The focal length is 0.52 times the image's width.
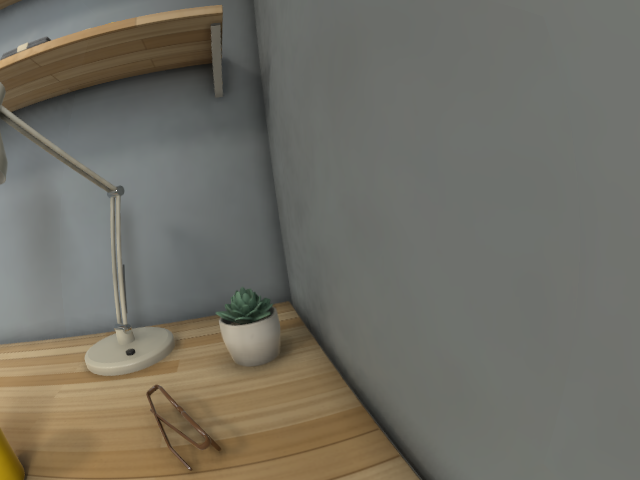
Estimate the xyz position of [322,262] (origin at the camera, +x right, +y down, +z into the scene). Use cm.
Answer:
(0.3, 2.7, 40.1)

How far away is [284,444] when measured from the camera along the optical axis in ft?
0.86

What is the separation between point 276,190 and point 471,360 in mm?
554

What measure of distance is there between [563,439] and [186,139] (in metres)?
0.69

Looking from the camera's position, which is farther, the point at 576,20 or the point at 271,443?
the point at 271,443

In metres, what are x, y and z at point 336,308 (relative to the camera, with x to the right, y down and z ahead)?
(0.019, 0.079, 0.375)

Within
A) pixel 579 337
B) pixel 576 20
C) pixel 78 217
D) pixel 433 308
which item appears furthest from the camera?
pixel 78 217

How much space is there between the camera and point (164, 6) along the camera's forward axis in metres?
0.55

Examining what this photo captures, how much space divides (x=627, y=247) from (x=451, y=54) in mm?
107

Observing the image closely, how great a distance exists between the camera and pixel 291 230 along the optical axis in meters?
0.56

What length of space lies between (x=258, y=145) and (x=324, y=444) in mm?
554

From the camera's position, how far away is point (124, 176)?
575mm

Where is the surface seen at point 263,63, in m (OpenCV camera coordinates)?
(-0.112, -0.349, 0.584)

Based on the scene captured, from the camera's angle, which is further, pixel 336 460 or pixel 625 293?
pixel 336 460

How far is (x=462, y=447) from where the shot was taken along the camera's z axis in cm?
15.9

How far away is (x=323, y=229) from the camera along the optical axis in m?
0.37

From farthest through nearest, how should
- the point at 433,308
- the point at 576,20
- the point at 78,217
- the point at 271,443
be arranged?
1. the point at 78,217
2. the point at 271,443
3. the point at 433,308
4. the point at 576,20

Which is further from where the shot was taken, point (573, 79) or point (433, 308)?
point (433, 308)

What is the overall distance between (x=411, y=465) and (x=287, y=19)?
515mm

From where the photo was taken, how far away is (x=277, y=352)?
0.44m

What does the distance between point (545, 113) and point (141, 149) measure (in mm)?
670

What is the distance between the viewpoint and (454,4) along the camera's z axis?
0.11 metres

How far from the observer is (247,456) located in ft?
0.81
